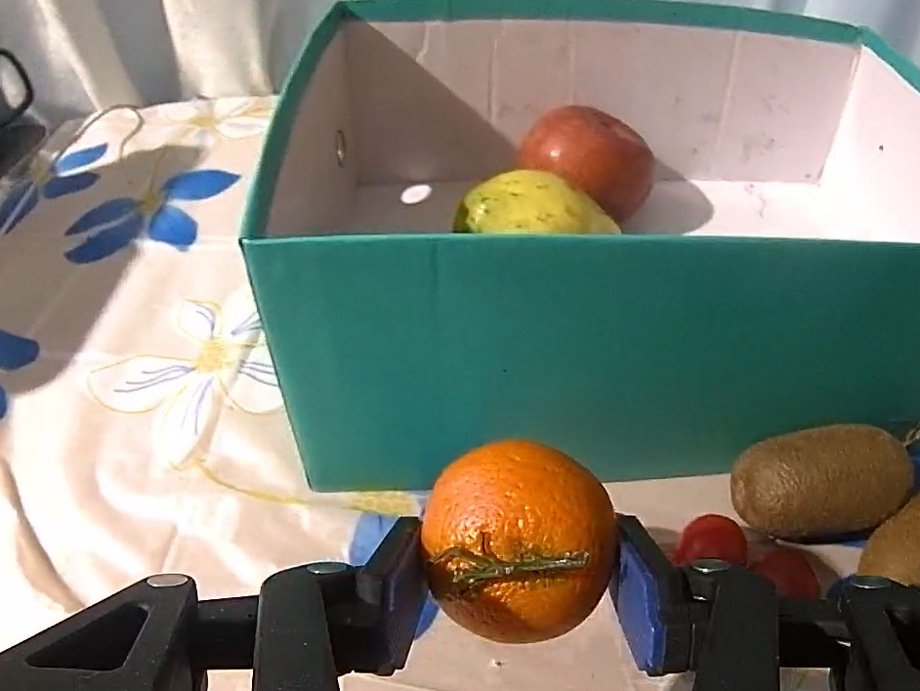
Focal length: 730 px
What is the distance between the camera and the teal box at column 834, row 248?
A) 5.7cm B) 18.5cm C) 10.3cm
B)
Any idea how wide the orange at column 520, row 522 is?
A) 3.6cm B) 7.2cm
A)
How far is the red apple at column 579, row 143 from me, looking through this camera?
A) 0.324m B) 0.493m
A)
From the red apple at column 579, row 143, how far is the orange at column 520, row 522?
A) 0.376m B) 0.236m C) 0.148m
B)
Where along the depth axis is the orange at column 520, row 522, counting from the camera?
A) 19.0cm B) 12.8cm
B)
